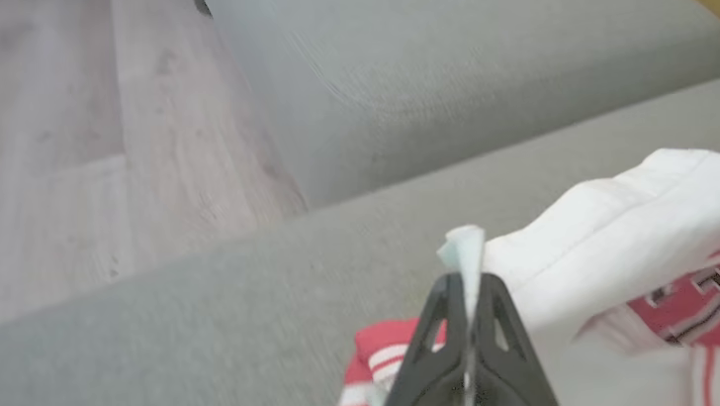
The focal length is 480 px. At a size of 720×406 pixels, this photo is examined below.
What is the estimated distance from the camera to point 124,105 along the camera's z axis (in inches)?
46.82

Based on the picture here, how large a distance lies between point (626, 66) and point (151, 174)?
0.830 meters

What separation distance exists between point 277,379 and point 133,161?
2.980 feet

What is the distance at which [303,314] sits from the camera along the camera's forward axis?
242 millimetres

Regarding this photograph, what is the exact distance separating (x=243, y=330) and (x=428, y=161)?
0.894ft

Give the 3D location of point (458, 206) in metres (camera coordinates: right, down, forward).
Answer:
(0.061, 0.002, 0.297)

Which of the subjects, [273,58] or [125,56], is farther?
[125,56]

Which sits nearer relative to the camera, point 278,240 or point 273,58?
point 278,240

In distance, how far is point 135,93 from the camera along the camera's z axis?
1.227 metres

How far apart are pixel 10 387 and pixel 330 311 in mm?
147

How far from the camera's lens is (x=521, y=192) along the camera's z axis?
0.975 ft

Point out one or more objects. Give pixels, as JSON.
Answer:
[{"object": "garment", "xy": [625, 239]}]

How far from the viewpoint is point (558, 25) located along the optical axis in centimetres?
52.5

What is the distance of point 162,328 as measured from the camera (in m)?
0.255

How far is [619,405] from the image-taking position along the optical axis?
159 mm

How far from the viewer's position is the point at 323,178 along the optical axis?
1.767 feet

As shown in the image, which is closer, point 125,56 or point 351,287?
point 351,287

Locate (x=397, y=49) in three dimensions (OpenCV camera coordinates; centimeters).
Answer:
(3.9, -15.4, 50.7)
